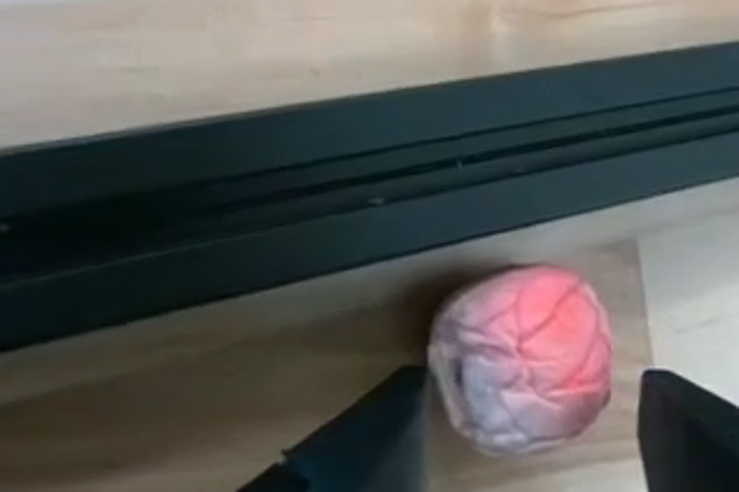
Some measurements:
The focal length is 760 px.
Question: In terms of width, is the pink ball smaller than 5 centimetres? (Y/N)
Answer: Y

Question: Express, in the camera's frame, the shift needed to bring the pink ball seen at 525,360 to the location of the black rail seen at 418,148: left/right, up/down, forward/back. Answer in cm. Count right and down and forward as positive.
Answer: [-1.4, -2.7, -1.0]

